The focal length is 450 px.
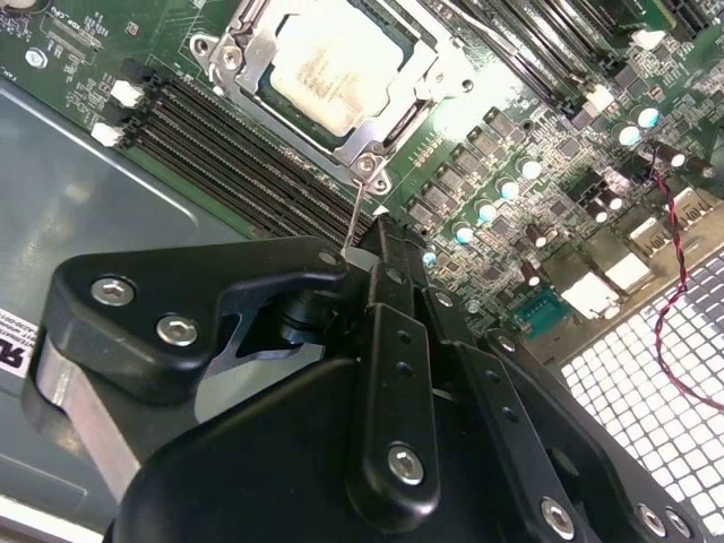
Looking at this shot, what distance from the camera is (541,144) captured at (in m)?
0.20

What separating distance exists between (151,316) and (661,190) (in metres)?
0.21

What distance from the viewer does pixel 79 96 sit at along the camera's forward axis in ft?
0.62

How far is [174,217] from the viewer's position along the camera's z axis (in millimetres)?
209

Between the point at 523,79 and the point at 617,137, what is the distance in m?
0.05

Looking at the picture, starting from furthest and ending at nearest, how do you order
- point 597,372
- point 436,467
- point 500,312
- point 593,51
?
point 500,312 → point 597,372 → point 593,51 → point 436,467

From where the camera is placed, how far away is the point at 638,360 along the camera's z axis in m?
0.18

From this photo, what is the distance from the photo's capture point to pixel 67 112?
0.19 m

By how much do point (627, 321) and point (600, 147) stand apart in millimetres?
78

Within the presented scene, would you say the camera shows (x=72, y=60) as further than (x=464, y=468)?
Yes

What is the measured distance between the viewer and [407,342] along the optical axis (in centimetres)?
9.2

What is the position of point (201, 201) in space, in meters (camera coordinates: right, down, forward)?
(-0.075, -0.032, 0.213)

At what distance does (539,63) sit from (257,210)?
0.450ft

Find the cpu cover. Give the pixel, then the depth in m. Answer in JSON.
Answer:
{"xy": [378, 120], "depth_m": 0.187}

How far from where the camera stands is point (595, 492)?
84 millimetres

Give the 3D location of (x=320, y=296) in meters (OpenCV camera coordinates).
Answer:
(-0.009, 0.007, 0.107)

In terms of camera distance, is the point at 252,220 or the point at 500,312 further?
the point at 500,312

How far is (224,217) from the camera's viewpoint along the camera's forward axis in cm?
21.7
